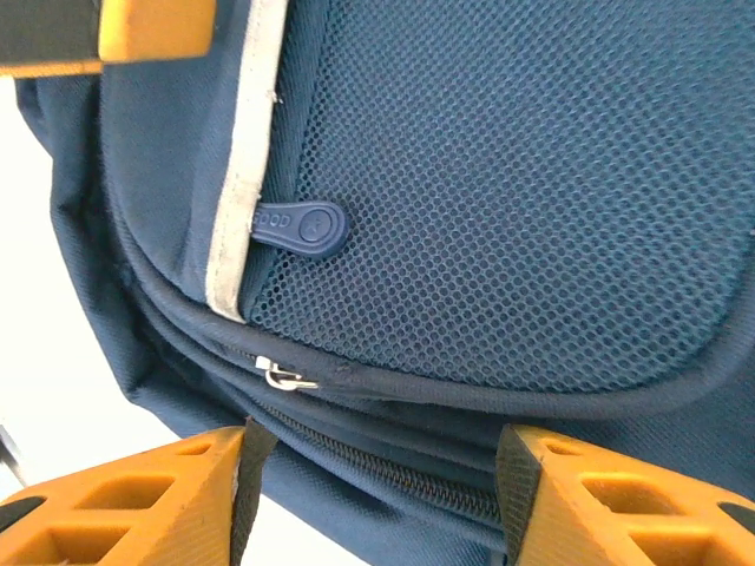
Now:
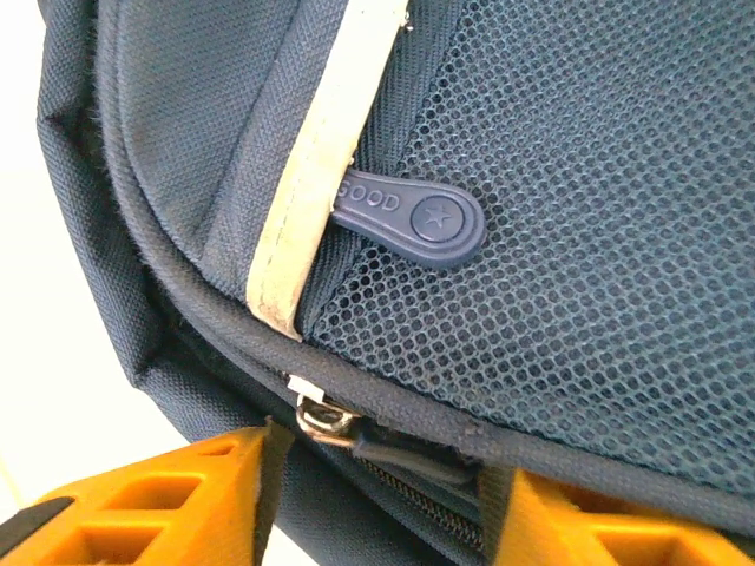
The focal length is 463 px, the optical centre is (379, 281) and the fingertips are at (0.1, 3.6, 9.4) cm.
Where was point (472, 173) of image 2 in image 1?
[338, 189]
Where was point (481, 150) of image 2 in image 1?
[342, 171]
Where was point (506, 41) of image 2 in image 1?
[347, 87]
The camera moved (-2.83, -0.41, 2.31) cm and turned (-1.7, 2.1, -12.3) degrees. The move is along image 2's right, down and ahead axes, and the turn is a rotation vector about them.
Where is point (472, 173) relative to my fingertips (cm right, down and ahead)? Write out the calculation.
In image 1: (338, 189)
Lens distortion: small
Corrected for the turn = (338, 189) rotated by (1.7, -2.1, 12.3) degrees = (343, 166)
Parallax in x = 343 - 472 = -129 px
Pixels from centre = 343 - 379 = -36 px
Depth = (focal length * move right - pixels from centre * move ahead) / parallax = (463 * (-2.83) - (-36) * 2.31) / (-129) = (-1310.29 - (-83.16)) / (-129) = -1227.13 / (-129) = 9.5 cm
Right of the camera = (x - centre x) * depth / focal length = (472 - 379) * 9.5 / 463 = 1.9 cm
Down from the camera = (y - centre y) * depth / focal length = (173 - 281) * 9.5 / 463 = -2.2 cm
From the fingertips = (right, down, depth) - fingertips = (1.9, -2.2, 9.5) - (0.1, 3.6, 9.4) = (1.8, -5.8, 0.1) cm
If I closed now, would that point be between the fingertips? no
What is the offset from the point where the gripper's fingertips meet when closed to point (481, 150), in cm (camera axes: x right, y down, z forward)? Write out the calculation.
In image 1: (342, 171)
Lens distortion: small
Corrected for the turn = (342, 171) rotated by (1.7, -2.1, 12.3) degrees = (351, 149)
Parallax in x = 351 - 481 = -130 px
Pixels from centre = 351 - 379 = -28 px
Depth = (focal length * move right - pixels from centre * move ahead) / parallax = (463 * (-2.83) - (-28) * 2.31) / (-130) = (-1310.29 - (-64.68)) / (-130) = -1245.61 / (-130) = 9.6 cm
Right of the camera = (x - centre x) * depth / focal length = (481 - 379) * 9.6 / 463 = 2.1 cm
Down from the camera = (y - centre y) * depth / focal length = (150 - 281) * 9.6 / 463 = -2.7 cm
From the fingertips = (right, down, depth) - fingertips = (2.1, -2.7, 9.6) - (0.1, 3.6, 9.4) = (2.0, -6.3, 0.2) cm
If I closed now, would that point be between the fingertips? no
